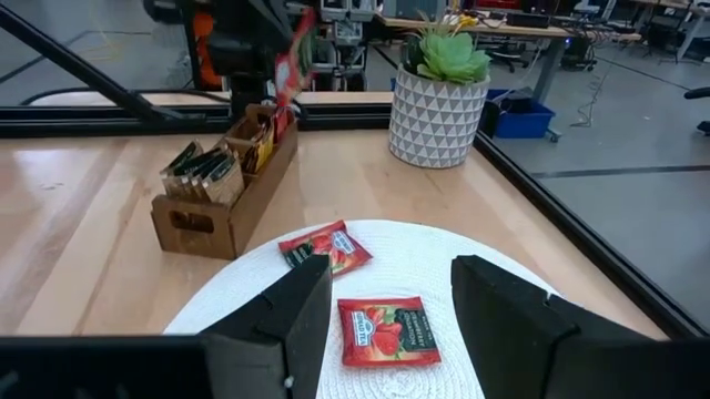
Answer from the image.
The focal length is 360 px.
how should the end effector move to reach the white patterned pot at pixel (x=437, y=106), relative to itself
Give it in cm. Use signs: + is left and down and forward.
(-9.5, -0.9, 38.6)
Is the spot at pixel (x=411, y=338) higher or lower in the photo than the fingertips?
lower
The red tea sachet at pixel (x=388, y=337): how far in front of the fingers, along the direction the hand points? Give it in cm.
13.2
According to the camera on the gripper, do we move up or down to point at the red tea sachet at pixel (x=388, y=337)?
down
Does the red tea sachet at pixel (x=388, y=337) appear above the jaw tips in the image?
no
